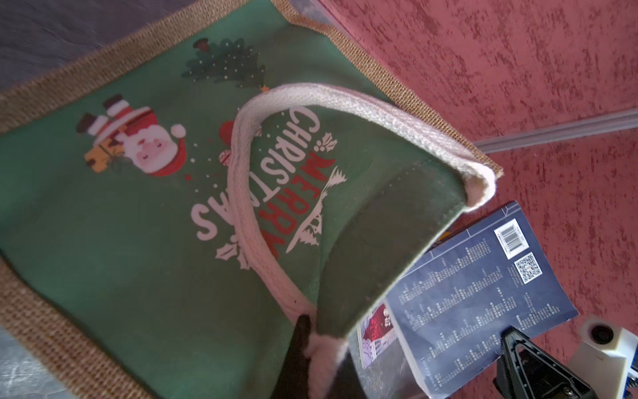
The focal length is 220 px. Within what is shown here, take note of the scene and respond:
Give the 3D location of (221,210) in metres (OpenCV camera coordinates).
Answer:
(-0.060, 0.008, 0.141)

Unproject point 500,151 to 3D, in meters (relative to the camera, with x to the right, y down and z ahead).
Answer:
(0.619, -0.146, 0.754)

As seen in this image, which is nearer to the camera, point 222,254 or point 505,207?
point 222,254

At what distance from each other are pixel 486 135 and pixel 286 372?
3.050 ft

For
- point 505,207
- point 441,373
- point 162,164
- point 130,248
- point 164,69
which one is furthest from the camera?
point 505,207

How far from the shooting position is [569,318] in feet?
0.811

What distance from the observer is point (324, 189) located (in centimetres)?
15.0

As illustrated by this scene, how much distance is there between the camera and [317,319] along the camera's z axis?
88mm

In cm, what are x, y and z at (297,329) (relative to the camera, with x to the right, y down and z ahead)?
(-0.7, 4.4, 8.0)

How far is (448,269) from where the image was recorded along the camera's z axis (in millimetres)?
246

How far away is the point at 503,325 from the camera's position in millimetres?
247

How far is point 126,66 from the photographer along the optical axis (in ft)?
0.554

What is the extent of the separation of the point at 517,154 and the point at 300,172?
866mm

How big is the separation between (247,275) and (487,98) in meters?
0.738

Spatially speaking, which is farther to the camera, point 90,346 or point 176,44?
point 176,44

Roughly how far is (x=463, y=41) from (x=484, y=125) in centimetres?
33.6

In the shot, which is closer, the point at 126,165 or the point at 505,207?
the point at 126,165

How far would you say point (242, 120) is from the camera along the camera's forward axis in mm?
157

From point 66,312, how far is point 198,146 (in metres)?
0.104

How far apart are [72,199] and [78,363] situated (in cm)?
7.9

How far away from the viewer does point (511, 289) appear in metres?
0.250

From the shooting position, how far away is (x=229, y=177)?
147mm

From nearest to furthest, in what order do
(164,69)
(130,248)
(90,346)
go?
1. (90,346)
2. (130,248)
3. (164,69)
